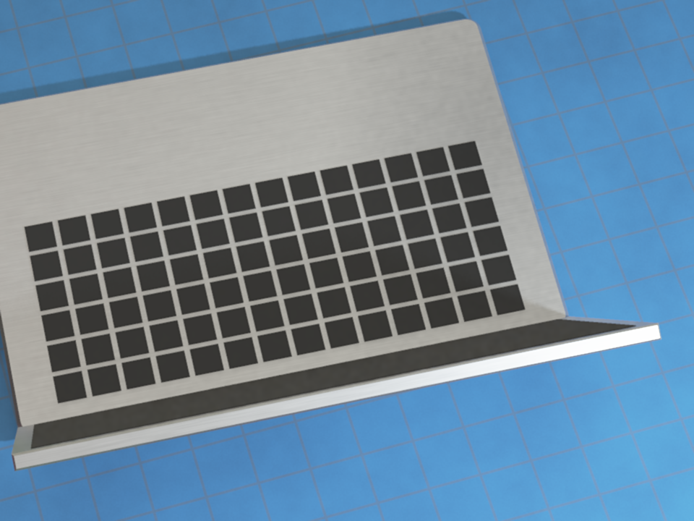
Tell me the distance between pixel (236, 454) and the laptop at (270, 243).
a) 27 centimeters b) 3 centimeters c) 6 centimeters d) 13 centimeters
d
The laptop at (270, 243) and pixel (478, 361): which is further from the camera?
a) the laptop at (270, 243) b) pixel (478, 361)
a
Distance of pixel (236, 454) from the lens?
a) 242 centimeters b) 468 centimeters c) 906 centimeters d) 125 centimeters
d
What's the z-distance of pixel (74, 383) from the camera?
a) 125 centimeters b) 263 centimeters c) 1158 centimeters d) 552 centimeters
a
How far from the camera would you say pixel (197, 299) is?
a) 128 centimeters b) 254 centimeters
a
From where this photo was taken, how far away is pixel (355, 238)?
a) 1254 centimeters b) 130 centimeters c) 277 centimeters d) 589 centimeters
b
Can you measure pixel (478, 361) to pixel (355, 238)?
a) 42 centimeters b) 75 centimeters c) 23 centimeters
c
